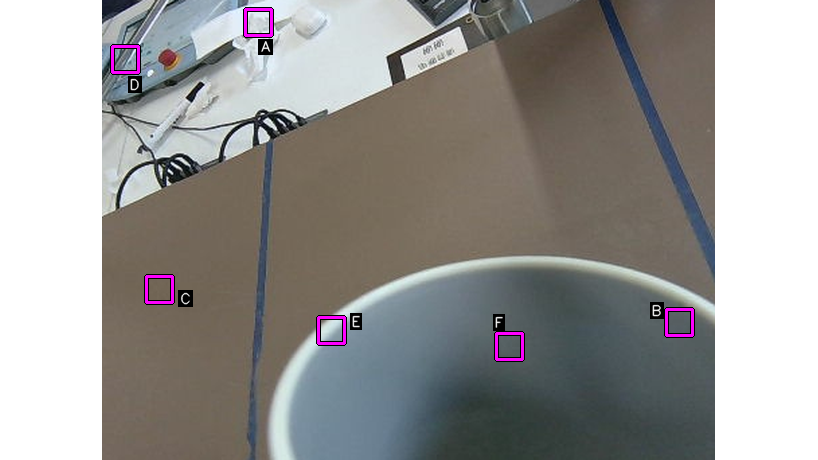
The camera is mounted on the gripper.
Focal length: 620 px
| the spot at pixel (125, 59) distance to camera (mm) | 1111 |
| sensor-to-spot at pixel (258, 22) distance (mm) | 1005 |
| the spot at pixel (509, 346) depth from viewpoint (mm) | 150 |
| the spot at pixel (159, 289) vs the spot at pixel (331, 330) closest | spot at pixel (331, 330) |
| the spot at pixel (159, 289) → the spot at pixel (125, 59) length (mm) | 590 |
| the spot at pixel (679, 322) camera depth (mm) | 129 |
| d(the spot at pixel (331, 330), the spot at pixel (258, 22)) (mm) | 967 |
